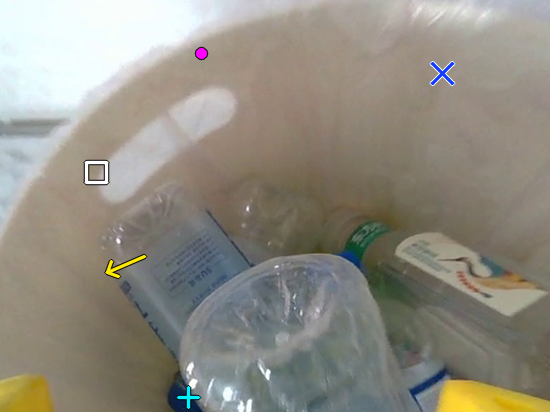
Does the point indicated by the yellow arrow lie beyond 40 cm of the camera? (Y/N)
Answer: N
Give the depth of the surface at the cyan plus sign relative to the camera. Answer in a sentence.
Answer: In this image, the depth of the surface at the cyan plus sign is roughly 29.0 cm.
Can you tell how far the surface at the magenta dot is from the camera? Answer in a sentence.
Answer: The estimated depth of the surface at the magenta dot from the camera is 23.4 cm.
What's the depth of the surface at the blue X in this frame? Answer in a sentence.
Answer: In camera coordinates, the surface at the blue X has a depth of 22.6 cm.
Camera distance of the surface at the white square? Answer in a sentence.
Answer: In this image, the depth of the surface at the white square is roughly 23.4 cm.
